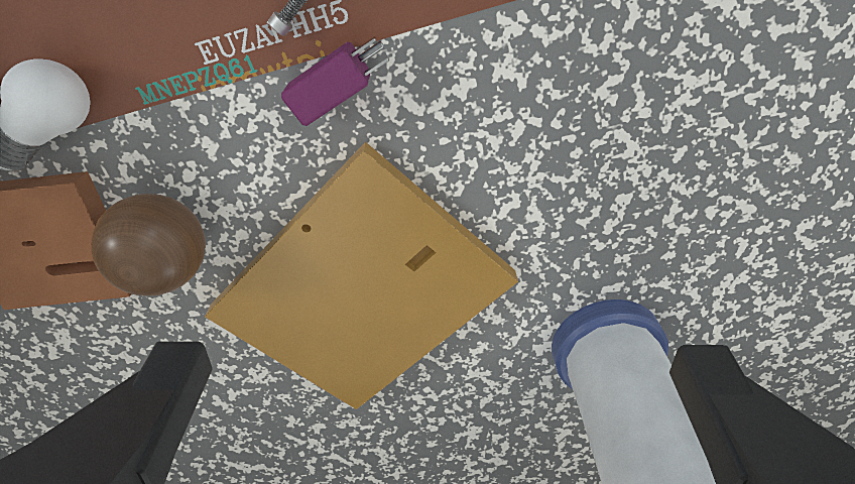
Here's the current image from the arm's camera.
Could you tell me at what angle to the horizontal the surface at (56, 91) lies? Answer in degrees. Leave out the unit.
53

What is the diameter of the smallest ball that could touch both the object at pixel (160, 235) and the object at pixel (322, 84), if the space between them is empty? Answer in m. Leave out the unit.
0.100

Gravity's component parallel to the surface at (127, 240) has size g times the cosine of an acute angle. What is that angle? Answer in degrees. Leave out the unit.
54

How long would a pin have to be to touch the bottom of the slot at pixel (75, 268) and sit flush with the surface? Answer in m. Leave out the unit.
0.014

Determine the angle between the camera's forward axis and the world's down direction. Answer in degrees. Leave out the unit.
31

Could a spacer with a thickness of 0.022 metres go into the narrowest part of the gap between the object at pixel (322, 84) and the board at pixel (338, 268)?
yes

